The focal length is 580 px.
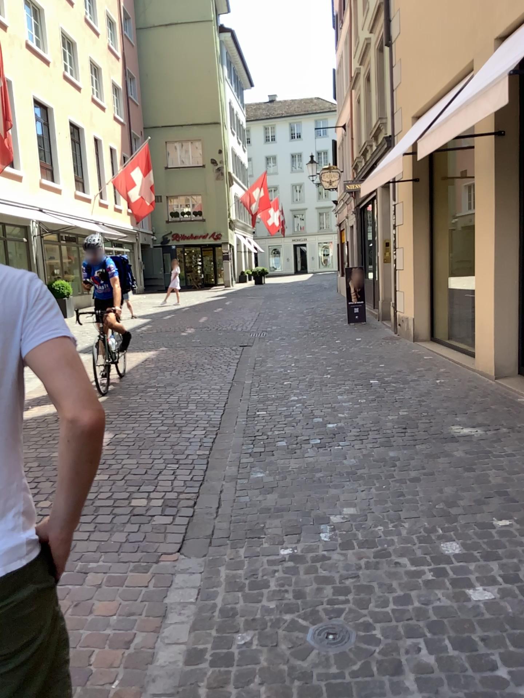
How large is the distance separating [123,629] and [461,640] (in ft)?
4.47

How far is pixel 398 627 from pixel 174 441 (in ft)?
9.23

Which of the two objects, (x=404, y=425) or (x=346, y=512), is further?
(x=404, y=425)

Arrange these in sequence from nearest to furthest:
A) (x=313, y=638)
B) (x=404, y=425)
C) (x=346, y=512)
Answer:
(x=313, y=638), (x=346, y=512), (x=404, y=425)

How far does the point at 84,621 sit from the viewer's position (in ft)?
8.14

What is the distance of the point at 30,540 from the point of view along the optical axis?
110 centimetres

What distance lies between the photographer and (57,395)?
996 mm

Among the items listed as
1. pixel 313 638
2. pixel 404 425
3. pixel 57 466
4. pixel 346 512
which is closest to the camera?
pixel 57 466

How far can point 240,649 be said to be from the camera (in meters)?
2.27

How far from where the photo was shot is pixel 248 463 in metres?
4.31

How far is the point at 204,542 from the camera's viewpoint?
3160 millimetres

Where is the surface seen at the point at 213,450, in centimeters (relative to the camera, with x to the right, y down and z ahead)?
(-40, 82, 462)

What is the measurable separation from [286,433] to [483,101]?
2983mm

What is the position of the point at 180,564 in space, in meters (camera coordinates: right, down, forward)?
(-0.42, 1.10, 2.94)

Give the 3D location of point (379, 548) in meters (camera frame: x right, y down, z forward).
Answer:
(0.59, 1.02, 2.95)

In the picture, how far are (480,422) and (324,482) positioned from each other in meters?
1.74

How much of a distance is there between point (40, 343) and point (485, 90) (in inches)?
162

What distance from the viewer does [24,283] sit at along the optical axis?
1.04 meters

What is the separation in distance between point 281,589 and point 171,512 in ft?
3.62

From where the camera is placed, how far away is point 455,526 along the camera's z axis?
3119 mm

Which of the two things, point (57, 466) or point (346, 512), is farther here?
point (346, 512)

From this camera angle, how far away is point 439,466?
13.1 feet
